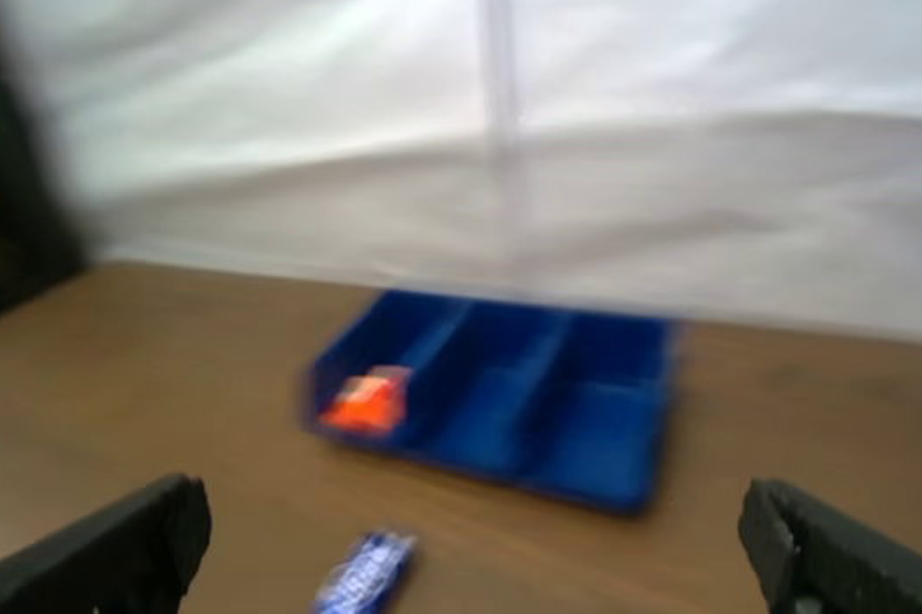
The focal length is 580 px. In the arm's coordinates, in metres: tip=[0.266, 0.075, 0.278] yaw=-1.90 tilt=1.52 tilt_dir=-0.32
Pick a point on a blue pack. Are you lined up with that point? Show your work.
Blue pack: at (365, 579)
Spot straight below the gripper: below the picture
Error right in the picture ≈ -0.119 m
Error up in the picture ≈ 0.159 m
Picture right, in the arm's axes = (cos(yaw), sin(yaw)) = (cos(-1.90), sin(-1.90)) = (-0.323, -0.946)
Picture up, in the arm's axes = (-sin(yaw), cos(yaw)) = (0.946, -0.323)
Move = error right * picture right + error up * picture up = -0.119 * (-0.323, -0.946) + 0.159 * (0.946, -0.323) = (0.189, 0.061) m
Goal = tip + move = (0.266, 0.075) + (0.189, 0.061) = (0.455, 0.136) m
Length of the move = sqrt(0.189^2 + 0.061^2) = 0.199 m
Lined up (within 0.02 m)? 0.199 >= 0.02, so no
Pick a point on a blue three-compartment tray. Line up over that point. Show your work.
Blue three-compartment tray: at (541, 379)
Spot straight below the gripper: below the picture
Error right in the picture ≈ 0.011 m
Error up in the picture ≈ 0.283 m
Picture right, in the arm's axes = (cos(yaw), sin(yaw)) = (cos(-1.90), sin(-1.90)) = (-0.323, -0.946)
Picture up, in the arm's axes = (-sin(yaw), cos(yaw)) = (0.946, -0.323)
Move = error right * picture right + error up * picture up = 0.011 * (-0.323, -0.946) + 0.283 * (0.946, -0.323) = (0.264, -0.102) m
Goal = tip + move = (0.266, 0.075) + (0.264, -0.102) = (0.530, -0.027) m
Length of the move = sqrt(0.264^2 + (-0.102)^2) = 0.283 m
Already lined up (within 0.02 m)? 0.283 >= 0.02, so no
